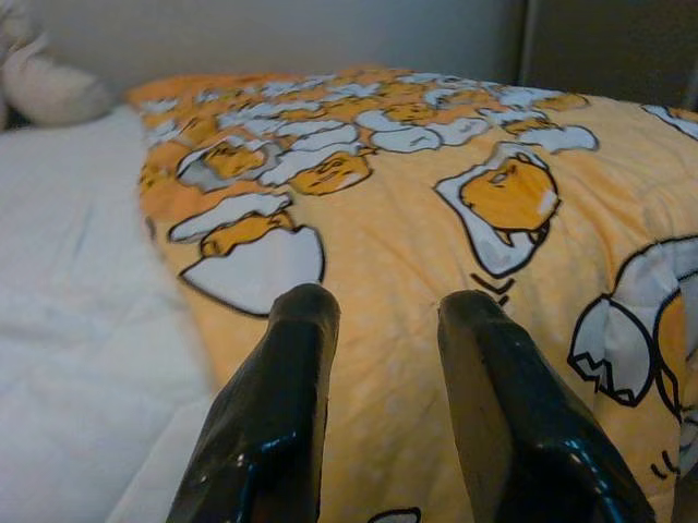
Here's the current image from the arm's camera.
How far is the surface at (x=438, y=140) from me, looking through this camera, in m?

Maybe 0.678 m.

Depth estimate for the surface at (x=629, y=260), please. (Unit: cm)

Looks like 43.4 cm.

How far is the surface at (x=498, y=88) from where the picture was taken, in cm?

Estimated at 95.6 cm.

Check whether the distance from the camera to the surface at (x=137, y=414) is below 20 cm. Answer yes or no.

no

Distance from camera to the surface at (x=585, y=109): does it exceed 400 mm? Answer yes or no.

yes

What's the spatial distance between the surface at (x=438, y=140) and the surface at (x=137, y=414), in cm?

They're about 54.6 cm apart.

